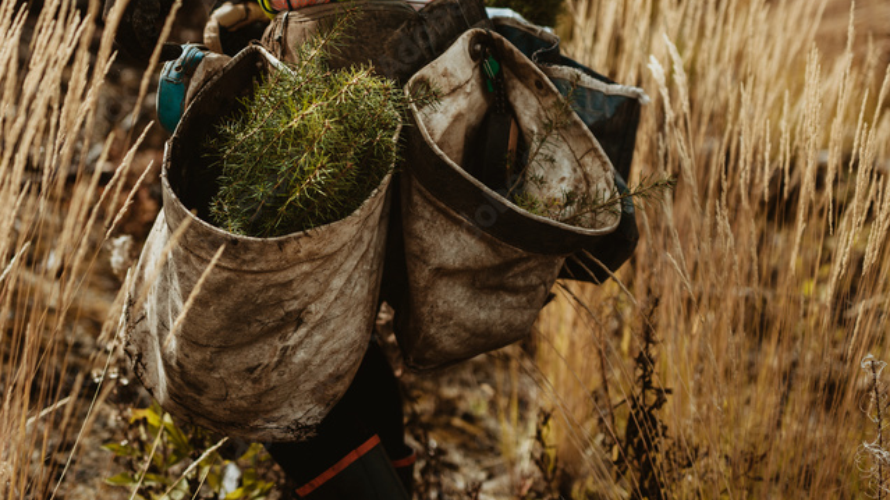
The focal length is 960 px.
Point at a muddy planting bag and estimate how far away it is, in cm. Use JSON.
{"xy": [248, 293], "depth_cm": 115.0}
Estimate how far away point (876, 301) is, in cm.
144.8
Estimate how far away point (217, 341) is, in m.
1.18
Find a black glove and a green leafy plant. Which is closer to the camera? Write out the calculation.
Black glove: at (141, 6), depth ≈ 131.7 cm
Green leafy plant: at (305, 148), depth ≈ 110.5 cm
Comparison: 110.5 < 131.7
Closer to the camera: green leafy plant
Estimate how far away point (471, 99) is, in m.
1.33
